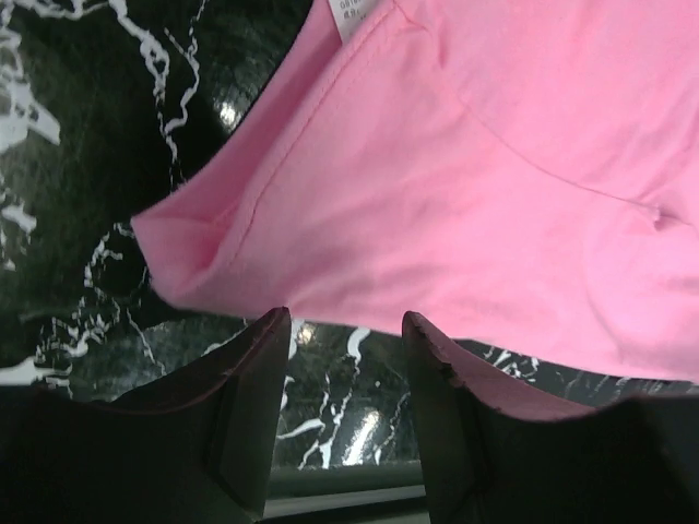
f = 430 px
Operator: What is the depth value of the surface at (340, 382)? Measure in centimetres. Number only.
Robot: 19.5
Operator: If I drew a straight line from the surface at (433, 143) to the surface at (386, 361), how long would it be? Measure in centimetres. Number only.
Robot: 10.2
Operator: The surface at (386, 361) — depth? Measure in centimetres. Number only.
Robot: 20.3
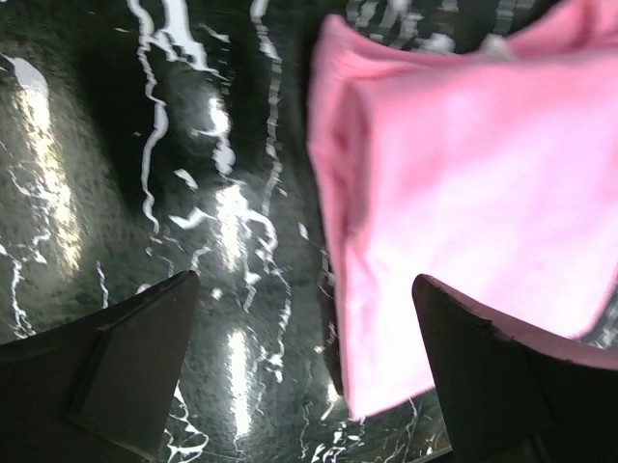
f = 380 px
Operator: What is the depth value of the surface at (85, 222)? Measure in centimetres. Number only.
Robot: 16.5
Operator: If I drew a straight line from the surface at (408, 305) to the surface at (85, 222), how long would it be? Measure in centimetres. Number only.
Robot: 17.9
Operator: The surface at (175, 95) — depth? Measure in centimetres. Number only.
Robot: 15.7
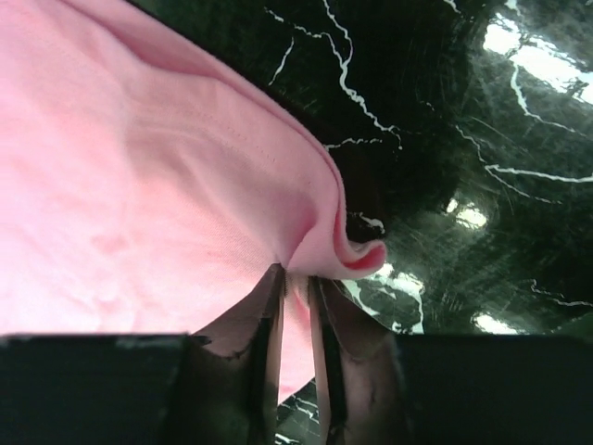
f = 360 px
Operator: What is the depth value of the surface at (331, 342)? Measure in centimetres. Number only.
Robot: 9.3
Operator: If I drew a straight line from the surface at (490, 63) to the surface at (496, 145), how long would it be? Measure in centimetres. Number only.
Robot: 2.4
Operator: The surface at (496, 145) — depth? Measure in centimetres. Number only.
Robot: 10.6
